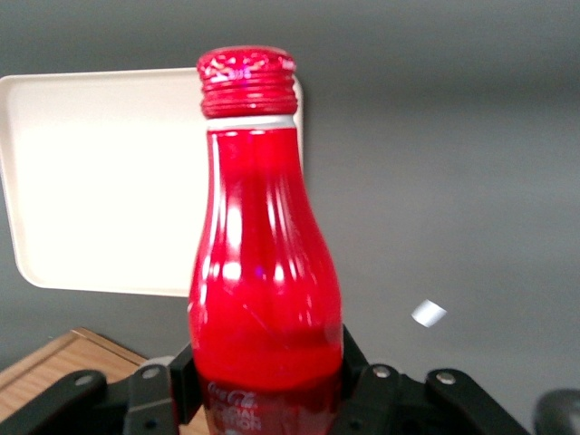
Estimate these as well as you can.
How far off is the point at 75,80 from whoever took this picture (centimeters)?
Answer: Around 42.0 cm.
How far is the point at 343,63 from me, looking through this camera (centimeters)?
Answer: About 37.4 cm from the camera.
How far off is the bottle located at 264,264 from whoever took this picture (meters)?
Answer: It's about 0.104 m away.
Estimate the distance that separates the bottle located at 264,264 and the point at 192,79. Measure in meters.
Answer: ~0.357 m
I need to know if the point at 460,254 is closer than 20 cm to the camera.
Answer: nope
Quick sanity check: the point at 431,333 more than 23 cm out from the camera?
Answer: yep
